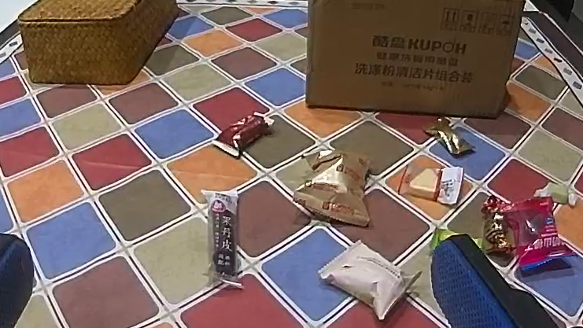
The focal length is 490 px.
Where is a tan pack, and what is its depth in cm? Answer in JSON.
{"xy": [337, 188], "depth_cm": 39.6}
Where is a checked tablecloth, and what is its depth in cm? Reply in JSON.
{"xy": [112, 164], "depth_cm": 48.1}
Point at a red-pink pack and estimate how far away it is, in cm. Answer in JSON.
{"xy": [537, 233], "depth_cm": 33.3}
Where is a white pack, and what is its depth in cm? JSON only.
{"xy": [370, 280], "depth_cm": 32.0}
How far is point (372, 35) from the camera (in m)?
0.484
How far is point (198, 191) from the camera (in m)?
0.444
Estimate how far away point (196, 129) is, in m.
0.527
